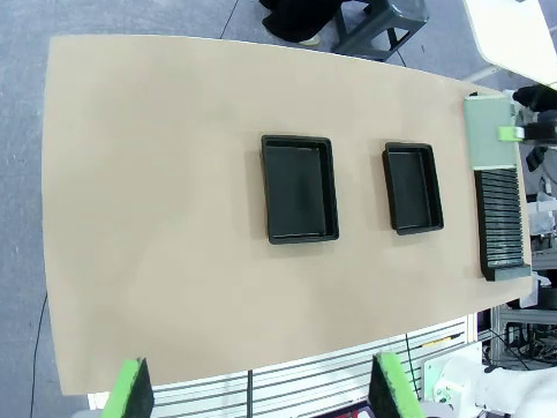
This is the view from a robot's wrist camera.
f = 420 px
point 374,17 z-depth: 165.7 centimetres.
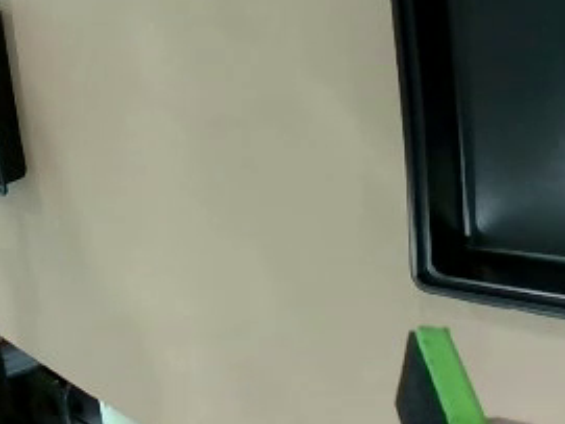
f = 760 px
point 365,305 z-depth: 41.0 centimetres.
